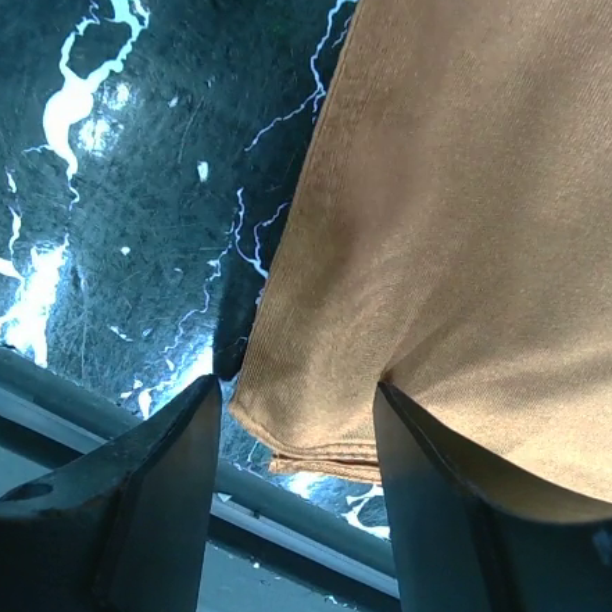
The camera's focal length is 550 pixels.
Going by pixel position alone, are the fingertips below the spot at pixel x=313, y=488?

no

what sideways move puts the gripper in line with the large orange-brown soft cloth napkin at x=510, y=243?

right 0.049 m

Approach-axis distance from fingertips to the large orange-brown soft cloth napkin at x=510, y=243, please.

0.011 m

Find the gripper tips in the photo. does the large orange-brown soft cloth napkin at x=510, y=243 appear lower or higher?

higher

